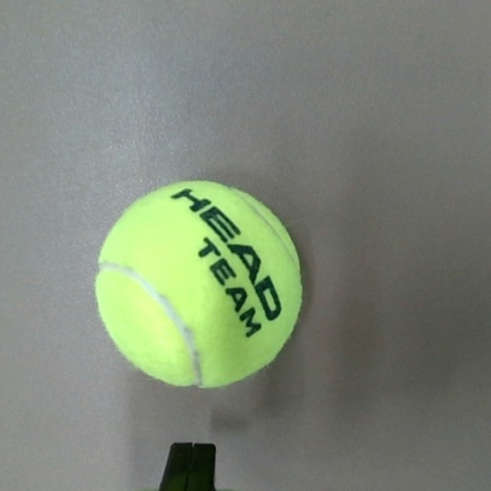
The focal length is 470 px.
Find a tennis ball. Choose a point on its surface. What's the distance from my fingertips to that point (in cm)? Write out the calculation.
Where the fingertips would meet: at (191, 470), depth ≈ 16.4 cm
Tennis ball: at (199, 291), depth ≈ 11.1 cm
Ahead = object depth − fingertip depth = 11.1 − 16.4 = -5.3 cm
Right of the fingertips ≈ 0.5 cm
Down from the fingertips ≈ -6.3 cm
Total distance = √(ahead² + right² + down²) = √((-5.3)² + 0.5² + (-6.3)²) = 8.2 cm
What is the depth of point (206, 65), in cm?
16.2
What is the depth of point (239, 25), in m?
0.160
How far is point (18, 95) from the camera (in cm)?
16.7
